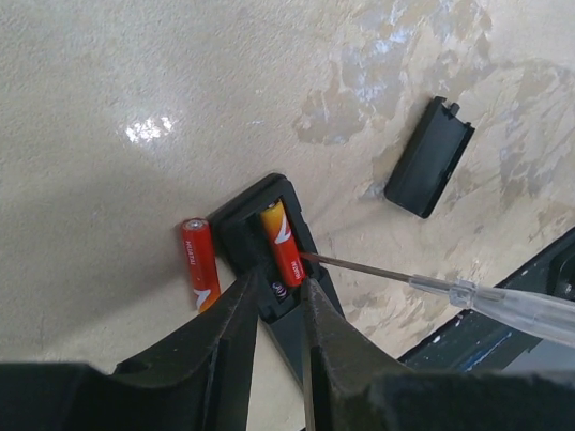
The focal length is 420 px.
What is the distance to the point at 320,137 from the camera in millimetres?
175

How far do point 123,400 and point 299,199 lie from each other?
0.478 feet

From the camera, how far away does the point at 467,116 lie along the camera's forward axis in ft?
0.74

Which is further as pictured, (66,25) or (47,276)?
(47,276)

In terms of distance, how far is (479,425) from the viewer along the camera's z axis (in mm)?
31

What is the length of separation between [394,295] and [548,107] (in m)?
0.17

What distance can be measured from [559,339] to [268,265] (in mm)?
106

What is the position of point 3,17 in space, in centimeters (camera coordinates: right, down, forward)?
(-7.0, -4.9, 10.5)

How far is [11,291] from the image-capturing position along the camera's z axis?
13.0cm

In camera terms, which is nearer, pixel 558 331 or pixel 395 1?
pixel 558 331

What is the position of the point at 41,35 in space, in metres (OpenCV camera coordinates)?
(-0.064, -0.047, 0.110)

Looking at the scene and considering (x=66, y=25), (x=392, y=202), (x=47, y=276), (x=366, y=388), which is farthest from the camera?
(x=392, y=202)

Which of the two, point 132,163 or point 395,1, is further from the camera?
point 395,1

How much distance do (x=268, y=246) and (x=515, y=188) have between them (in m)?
0.21

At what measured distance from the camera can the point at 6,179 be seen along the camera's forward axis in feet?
0.39

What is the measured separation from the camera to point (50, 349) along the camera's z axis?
0.14m

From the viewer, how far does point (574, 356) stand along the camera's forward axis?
53.0 centimetres

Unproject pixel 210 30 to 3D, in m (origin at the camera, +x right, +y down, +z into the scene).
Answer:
(-0.025, -0.059, 0.133)

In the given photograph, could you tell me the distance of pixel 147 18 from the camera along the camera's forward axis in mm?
122

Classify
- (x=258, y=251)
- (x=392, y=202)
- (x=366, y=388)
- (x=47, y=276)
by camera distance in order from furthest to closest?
1. (x=392, y=202)
2. (x=258, y=251)
3. (x=47, y=276)
4. (x=366, y=388)

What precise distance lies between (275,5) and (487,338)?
12.82 inches

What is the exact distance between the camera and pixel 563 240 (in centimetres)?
37.6

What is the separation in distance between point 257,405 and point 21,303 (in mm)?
131
